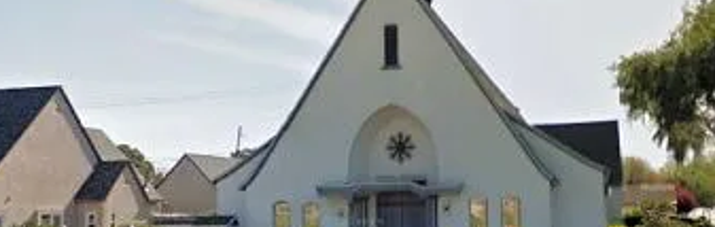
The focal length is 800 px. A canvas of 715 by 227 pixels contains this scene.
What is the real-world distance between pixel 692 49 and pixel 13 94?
27.1 metres

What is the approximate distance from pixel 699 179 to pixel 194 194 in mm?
38695

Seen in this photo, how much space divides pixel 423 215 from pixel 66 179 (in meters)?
18.9

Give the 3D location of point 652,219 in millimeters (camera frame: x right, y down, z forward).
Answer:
(5358, 1921, 14049)

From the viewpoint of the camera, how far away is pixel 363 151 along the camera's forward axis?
22453mm

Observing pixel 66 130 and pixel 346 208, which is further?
pixel 66 130

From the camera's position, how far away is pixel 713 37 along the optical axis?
26.6m

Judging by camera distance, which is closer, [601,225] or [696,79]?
[601,225]

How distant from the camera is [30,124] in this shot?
32509mm

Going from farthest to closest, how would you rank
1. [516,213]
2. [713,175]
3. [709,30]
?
[713,175] > [709,30] > [516,213]

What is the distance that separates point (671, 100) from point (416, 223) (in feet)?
42.4

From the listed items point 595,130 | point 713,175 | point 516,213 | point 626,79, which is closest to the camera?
point 516,213

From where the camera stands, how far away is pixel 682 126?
33191 millimetres

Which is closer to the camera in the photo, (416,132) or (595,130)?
(416,132)

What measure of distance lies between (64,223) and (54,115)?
457 cm

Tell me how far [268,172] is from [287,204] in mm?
1049

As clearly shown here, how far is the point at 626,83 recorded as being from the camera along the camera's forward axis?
3315cm

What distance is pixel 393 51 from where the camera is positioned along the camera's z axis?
2203 centimetres

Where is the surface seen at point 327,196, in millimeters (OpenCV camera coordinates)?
(-783, 2273, 21813)

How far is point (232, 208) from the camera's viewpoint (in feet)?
76.5

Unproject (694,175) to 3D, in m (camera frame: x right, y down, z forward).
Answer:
(27.23, 4.94, 62.37)

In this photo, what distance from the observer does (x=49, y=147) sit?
111ft

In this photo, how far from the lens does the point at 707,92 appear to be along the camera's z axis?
2881 cm
